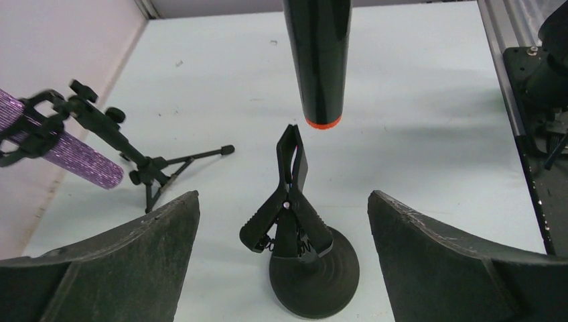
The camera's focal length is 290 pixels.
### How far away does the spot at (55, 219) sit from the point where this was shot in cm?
Looks like 45.1 cm.

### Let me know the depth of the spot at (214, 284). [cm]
Somewhere near 36.7 cm.

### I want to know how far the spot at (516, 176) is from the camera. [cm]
It's 37.3 cm away.

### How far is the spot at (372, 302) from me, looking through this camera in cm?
It's roughly 33.0 cm from the lens.

